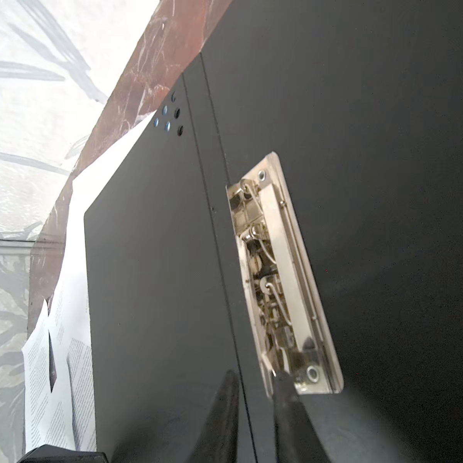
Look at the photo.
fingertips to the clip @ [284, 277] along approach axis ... 3 centimetres
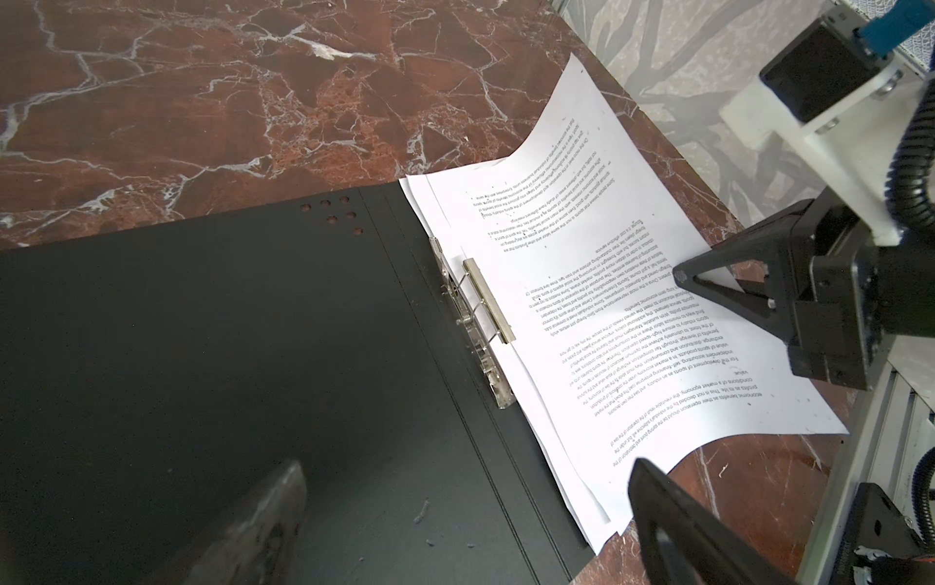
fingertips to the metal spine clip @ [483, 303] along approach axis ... 15 centimetres
